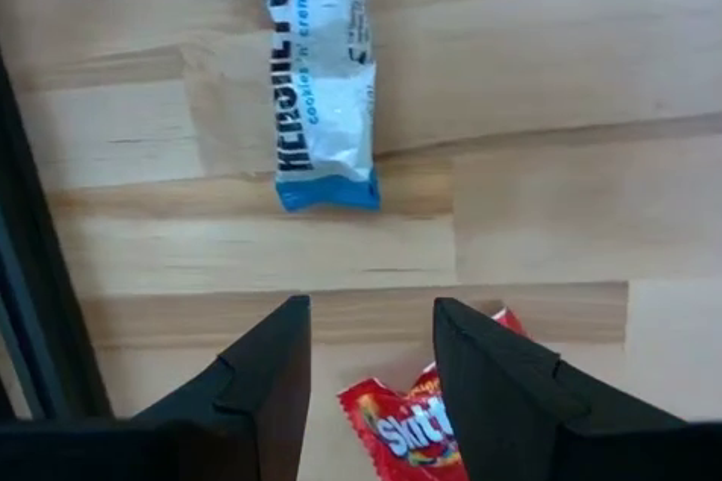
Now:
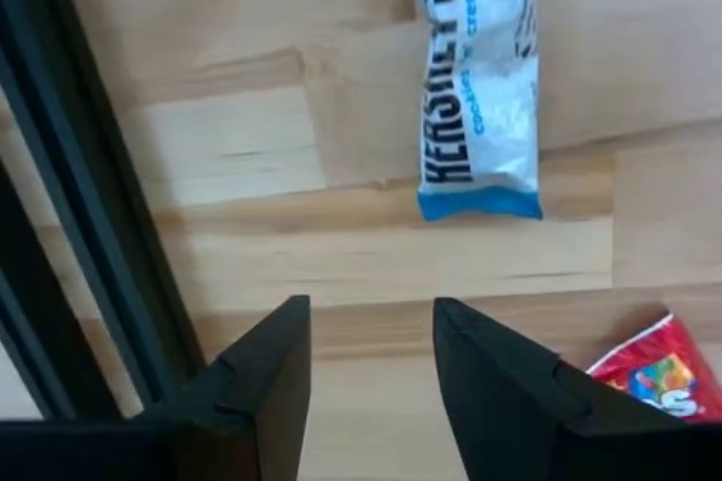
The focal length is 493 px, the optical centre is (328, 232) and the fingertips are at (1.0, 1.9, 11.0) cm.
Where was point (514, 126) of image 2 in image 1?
[347, 121]
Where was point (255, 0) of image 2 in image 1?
[140, 1]
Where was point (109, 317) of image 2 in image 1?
out of view
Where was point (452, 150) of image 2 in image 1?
[293, 139]
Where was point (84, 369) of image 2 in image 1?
out of view
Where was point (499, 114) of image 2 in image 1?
[333, 108]
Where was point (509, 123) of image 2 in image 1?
[342, 117]
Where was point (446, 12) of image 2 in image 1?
[280, 14]
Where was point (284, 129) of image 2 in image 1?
[166, 120]
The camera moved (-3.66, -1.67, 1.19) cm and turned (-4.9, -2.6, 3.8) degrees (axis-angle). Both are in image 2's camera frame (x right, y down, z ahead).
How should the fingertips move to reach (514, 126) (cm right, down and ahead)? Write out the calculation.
In image 1: (347, 121)
Lens distortion: small
Corrected for the turn = (347, 121) rotated by (4.9, 2.6, -3.8) degrees = (361, 74)
Disparity in x = 361 - 514 = -153 px
Pixels from centre = 361 - 328 = 33 px
Depth = (focal length · move right - pixels from centre · move ahead) / disparity = (493 · (-3.66) - 33 · 1.19) / (-153) = (-1804.38 - 39.27) / (-153) = -1843.65 / (-153) = 12.1 cm
Right of the camera = (x - centre x) · depth / focal length = (514 - 328) · 12.1 / 493 = 4.6 cm
Down from the camera = (y - centre y) · depth / focal length = (126 - 232) · 12.1 / 493 = -2.6 cm
From the fingertips = (right, down, depth) - fingertips = (4.6, -2.6, 12.1) - (1.0, 1.9, 11.0) = (3.6, -4.5, 1.1) cm
Between the fingers? no
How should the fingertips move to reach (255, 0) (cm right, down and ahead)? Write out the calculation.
In image 1: (140, 1)
Lens distortion: small
Corrected for the turn = (140, 1) rotated by (4.9, 2.6, -3.8) degrees = (141, -35)
Disparity in x = 141 - 255 = -114 px
Pixels from centre = 141 - 328 = -187 px
Depth = (focal length · move right - pixels from centre · move ahead) / disparity = (493 · (-3.66) - (-187) · 1.19) / (-114) = (-1804.38 - (-222.53)) / (-114) = -1581.85 / (-114) = 13.9 cm
Right of the camera = (x - centre x) · depth / focal length = (255 - 328) · 13.9 / 493 = -2.1 cm
Down from the camera = (y - centre y) · depth / focal length = (0 - 232) · 13.9 / 493 = -6.5 cm
From the fingertips = (right, down, depth) - fingertips = (-2.1, -6.5, 13.9) - (1.0, 1.9, 11.0) = (-3.1, -8.4, 2.9) cm
Between the fingers? no
